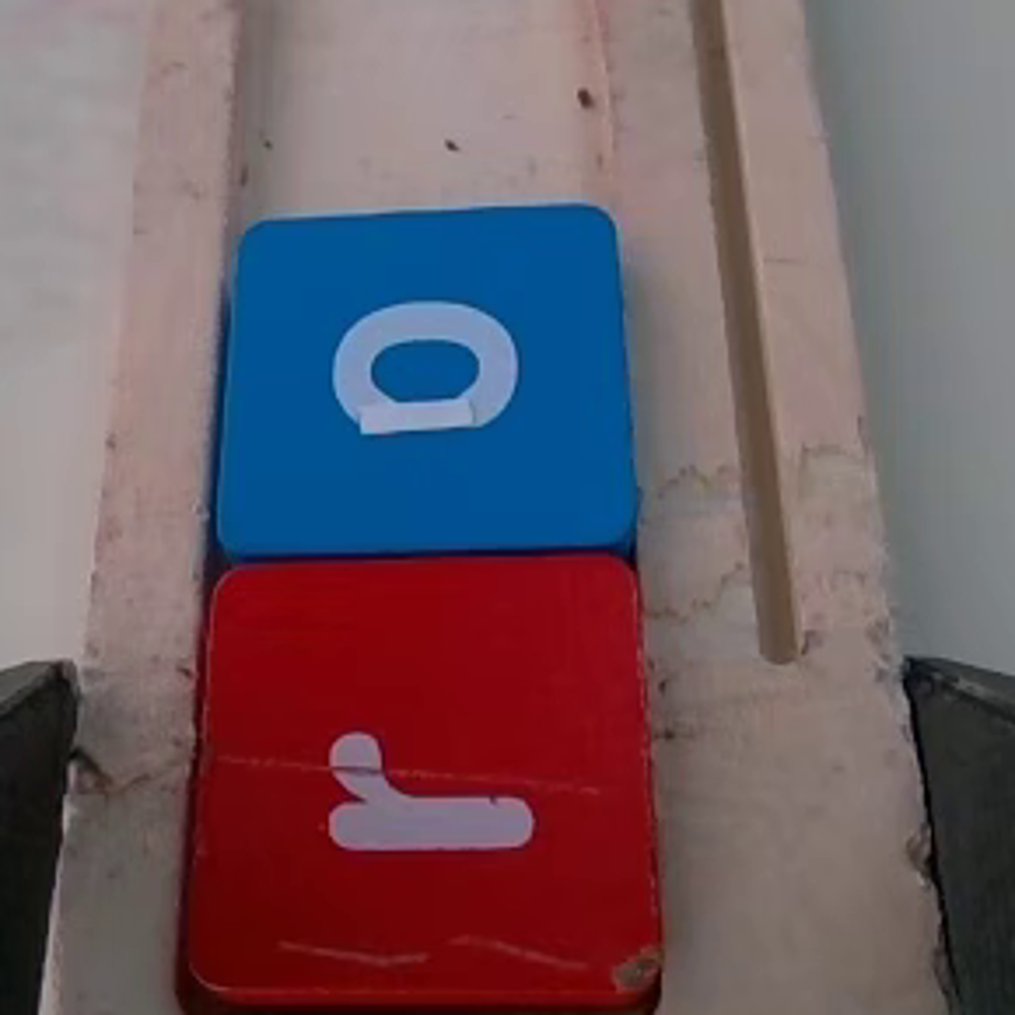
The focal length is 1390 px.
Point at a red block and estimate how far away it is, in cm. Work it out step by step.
Location: (421, 817)
Endpoints: (201, 784), (649, 784)
Apparent span = 649 - 201 = 448 px
Physical span ≈ 3.1 cm
Depth = focal length * physical span / apparent span = 1390 * 3.1 / 448 = 9.6 cm
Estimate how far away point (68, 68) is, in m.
0.14
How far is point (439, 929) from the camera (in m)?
0.09
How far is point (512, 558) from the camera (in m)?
0.10
